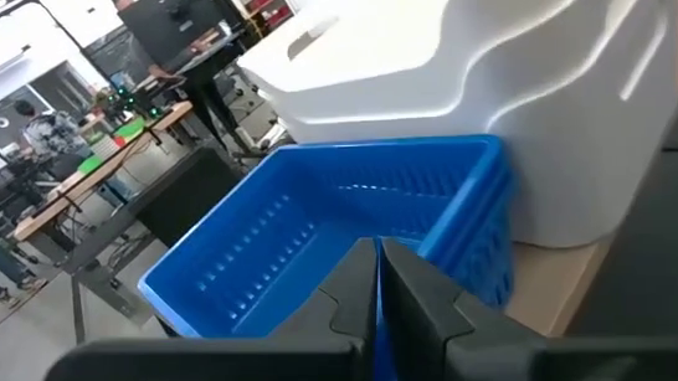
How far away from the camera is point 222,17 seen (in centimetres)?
311.3

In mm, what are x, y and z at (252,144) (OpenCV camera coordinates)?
(-736, -392, 3430)

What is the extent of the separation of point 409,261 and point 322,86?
0.129m

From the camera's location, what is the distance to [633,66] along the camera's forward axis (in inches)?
6.16

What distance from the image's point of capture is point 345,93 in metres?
0.187

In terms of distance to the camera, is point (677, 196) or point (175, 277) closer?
point (175, 277)

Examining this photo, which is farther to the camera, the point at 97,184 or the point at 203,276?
the point at 97,184

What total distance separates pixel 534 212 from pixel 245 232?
14.9cm

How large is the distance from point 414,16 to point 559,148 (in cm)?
17.6

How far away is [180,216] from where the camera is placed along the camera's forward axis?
7.770 ft

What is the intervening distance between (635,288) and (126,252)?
3128mm

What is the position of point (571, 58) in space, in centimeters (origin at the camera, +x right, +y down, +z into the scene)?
(7.3, -4.1, 12.4)

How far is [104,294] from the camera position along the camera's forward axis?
2.649 m

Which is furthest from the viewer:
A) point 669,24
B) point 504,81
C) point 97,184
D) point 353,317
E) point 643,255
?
point 97,184

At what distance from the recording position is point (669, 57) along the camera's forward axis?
0.598 ft

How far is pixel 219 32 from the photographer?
3092mm

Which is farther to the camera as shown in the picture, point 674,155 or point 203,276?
point 674,155

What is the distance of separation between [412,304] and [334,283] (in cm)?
1.5

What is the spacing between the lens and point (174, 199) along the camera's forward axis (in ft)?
7.693

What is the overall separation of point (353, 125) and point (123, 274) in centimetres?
333.3

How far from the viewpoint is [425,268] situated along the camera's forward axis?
84 millimetres

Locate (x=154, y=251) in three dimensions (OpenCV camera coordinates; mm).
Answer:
(-1359, 448, 2965)

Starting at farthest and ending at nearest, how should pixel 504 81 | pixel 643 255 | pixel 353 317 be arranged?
pixel 643 255 > pixel 504 81 > pixel 353 317
